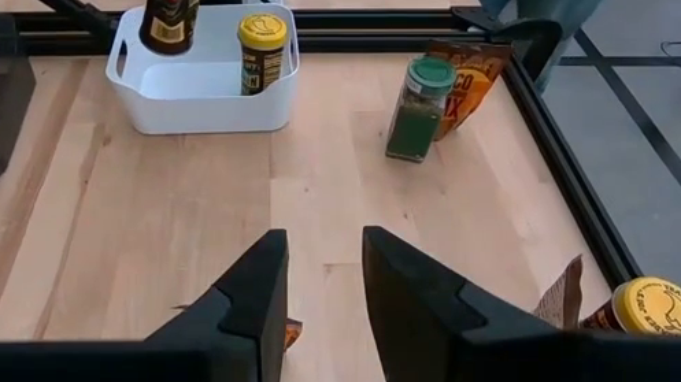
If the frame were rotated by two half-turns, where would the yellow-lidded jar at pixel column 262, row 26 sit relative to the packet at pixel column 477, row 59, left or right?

Left.

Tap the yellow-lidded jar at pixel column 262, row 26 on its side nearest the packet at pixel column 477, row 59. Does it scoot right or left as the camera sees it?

Left.

